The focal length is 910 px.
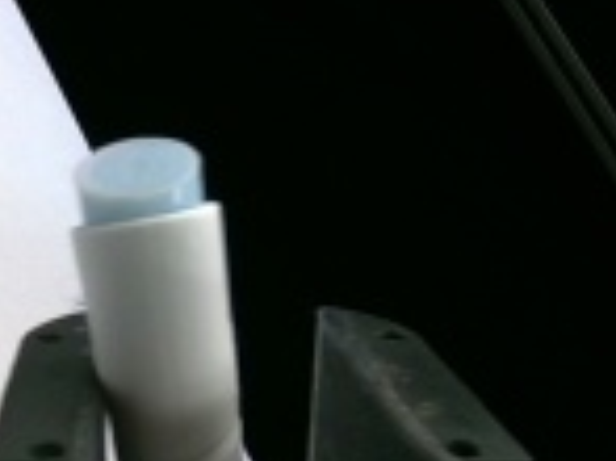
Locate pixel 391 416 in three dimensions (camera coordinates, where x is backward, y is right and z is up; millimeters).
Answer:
(-85, 7, -17)

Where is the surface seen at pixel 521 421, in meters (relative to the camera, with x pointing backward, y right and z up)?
(-1.108, 0.244, -0.225)

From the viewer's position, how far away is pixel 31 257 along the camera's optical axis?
40.8cm

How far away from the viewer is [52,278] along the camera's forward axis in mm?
419

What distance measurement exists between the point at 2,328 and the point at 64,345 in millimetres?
264

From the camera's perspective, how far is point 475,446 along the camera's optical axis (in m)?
0.078

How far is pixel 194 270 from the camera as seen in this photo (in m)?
0.085

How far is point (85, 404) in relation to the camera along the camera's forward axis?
8.5 centimetres

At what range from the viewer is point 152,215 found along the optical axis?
8.3 centimetres

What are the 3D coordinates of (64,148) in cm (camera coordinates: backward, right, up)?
(-53.8, -14.6, 4.9)

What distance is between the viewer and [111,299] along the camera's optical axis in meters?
0.085

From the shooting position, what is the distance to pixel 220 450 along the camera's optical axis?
9.0 cm

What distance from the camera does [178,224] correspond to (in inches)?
3.26
